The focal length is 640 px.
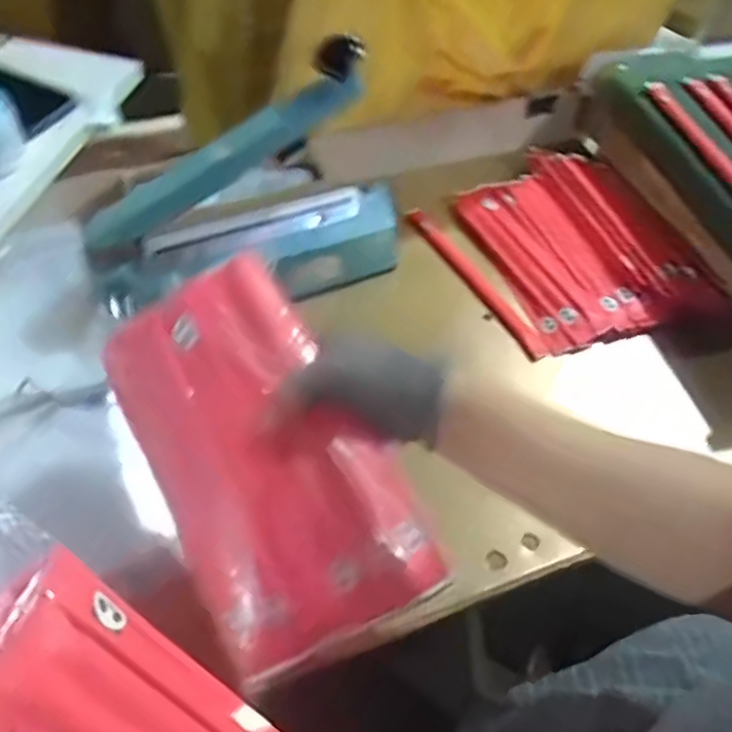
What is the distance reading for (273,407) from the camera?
38.6cm

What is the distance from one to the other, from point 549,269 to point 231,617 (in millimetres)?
479

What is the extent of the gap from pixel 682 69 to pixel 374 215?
39.5 centimetres

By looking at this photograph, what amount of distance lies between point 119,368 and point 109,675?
21.2 centimetres

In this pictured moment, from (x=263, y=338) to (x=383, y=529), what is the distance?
14.0 cm

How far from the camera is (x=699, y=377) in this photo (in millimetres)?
644

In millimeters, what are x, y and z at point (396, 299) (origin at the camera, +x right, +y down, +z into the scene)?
(32, -71, 688)

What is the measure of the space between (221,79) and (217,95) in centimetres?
4.2

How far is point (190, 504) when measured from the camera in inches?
15.43

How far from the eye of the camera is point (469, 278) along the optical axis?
0.684 metres

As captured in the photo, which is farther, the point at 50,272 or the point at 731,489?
the point at 50,272

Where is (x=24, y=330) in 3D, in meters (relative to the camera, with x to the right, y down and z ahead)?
(-0.305, -0.032, 0.575)

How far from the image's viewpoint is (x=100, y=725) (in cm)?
24.4

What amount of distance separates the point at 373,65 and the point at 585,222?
0.297m

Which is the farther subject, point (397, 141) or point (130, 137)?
point (397, 141)

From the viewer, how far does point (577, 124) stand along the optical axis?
2.666 feet

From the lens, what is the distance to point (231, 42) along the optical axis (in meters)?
1.124

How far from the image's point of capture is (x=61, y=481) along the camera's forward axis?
50.4cm

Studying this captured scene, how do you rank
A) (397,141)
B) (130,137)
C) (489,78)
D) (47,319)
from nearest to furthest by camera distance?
(47,319), (130,137), (489,78), (397,141)

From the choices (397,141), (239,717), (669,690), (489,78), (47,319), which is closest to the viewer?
(239,717)

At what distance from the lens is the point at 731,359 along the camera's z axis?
64.3 centimetres

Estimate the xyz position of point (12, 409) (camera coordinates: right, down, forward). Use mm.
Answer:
(-289, 36, 527)

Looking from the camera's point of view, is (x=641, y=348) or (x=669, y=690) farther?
(x=641, y=348)
